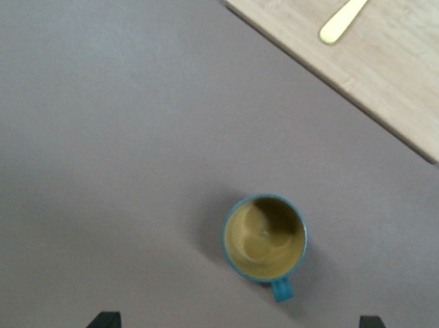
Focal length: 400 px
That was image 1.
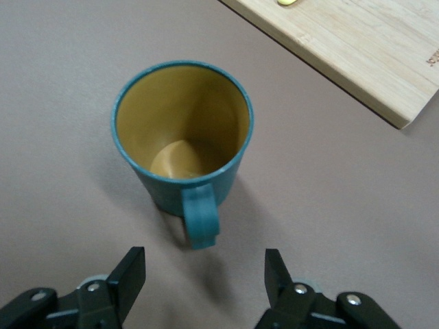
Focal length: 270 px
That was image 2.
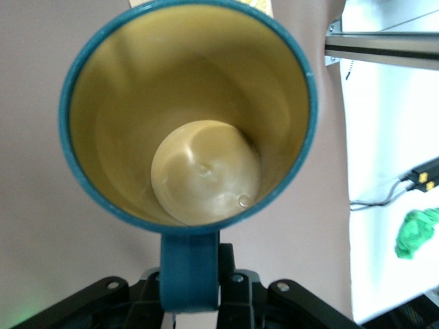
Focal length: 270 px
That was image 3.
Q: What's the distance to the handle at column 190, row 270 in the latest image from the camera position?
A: 4 in
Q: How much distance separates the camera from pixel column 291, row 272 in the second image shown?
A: 8 in
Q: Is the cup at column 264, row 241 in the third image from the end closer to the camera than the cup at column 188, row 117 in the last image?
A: no
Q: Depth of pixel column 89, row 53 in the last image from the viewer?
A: 4 in
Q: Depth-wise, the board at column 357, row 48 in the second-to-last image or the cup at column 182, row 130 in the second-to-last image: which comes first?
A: the cup
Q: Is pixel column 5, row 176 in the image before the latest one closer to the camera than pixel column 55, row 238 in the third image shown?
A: yes
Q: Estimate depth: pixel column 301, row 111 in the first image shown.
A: 19 in
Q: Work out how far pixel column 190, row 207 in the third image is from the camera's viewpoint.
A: 6 in
